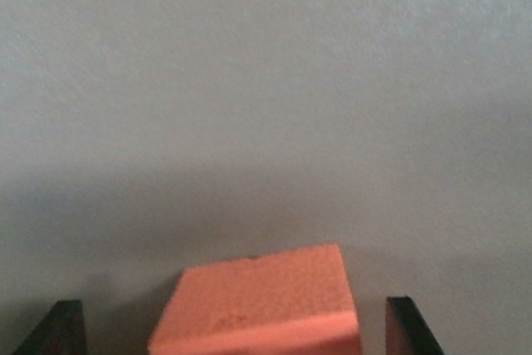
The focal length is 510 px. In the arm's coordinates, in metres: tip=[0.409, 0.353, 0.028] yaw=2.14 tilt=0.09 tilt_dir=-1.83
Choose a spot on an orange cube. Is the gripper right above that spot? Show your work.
Orange cube: pixel (256, 341)
Going straight down, the gripper lands at: (236, 306)
Gap right in the image ≈ 0.009 m
Gap up in the image ≈ 0.001 m
Image right, in the arm's axes = (cos(yaw), sin(yaw)) = (cos(2.14), sin(2.14)) = (-0.539, 0.842)
Image up, in the arm's axes = (-sin(yaw), cos(yaw)) = (-0.842, -0.539)
Move = gap right × image right + gap up × image up = 0.009 × (-0.539, 0.842) + 0.001 × (-0.842, -0.539) = (-0.006, 0.007) m
Target = tip + move = (0.409, 0.353) + (-0.006, 0.007) = (0.403, 0.360) m
Length of the move = √((-0.006)² + 0.007²) = 0.009 m
Lined up (within 0.02 m)? 0.009 < 0.02, so yes
